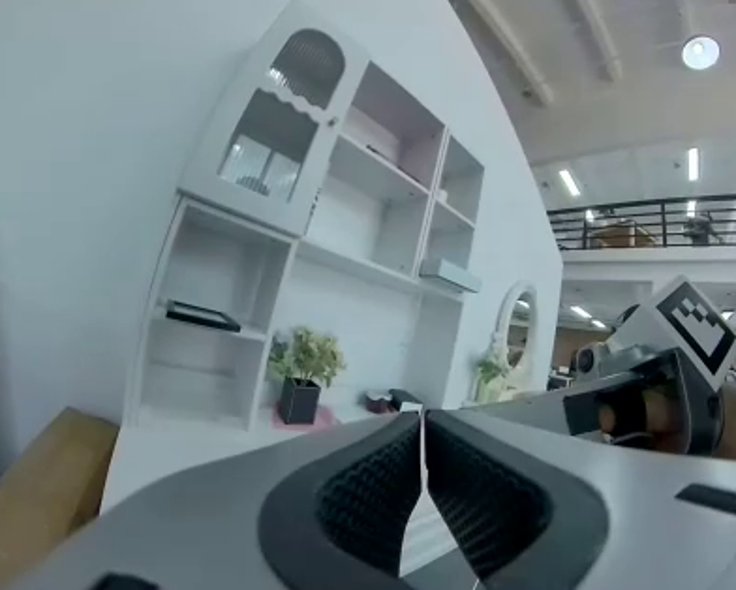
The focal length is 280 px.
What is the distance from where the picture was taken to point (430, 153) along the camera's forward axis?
1.018 metres

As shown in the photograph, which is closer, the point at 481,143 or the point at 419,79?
the point at 419,79

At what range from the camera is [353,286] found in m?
1.104

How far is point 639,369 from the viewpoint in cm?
10.5

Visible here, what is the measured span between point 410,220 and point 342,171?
0.989 feet

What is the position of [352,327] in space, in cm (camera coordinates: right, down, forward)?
(-6.3, 12.8, 110.7)

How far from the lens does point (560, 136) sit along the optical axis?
4.393 metres

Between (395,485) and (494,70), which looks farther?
(494,70)

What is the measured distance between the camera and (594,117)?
383.3 centimetres

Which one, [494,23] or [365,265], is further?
[494,23]

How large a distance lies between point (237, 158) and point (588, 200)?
6734 millimetres

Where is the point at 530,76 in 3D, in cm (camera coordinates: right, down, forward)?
(296.9, -420.1, 396.5)

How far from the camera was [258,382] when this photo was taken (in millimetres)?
679

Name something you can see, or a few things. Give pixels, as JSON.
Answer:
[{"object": "shelf", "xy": [357, 256]}]

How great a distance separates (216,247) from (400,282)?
0.608m

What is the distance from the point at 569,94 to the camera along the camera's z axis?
13.053 ft

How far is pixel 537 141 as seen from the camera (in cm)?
478.1

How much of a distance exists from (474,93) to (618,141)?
4.666 metres
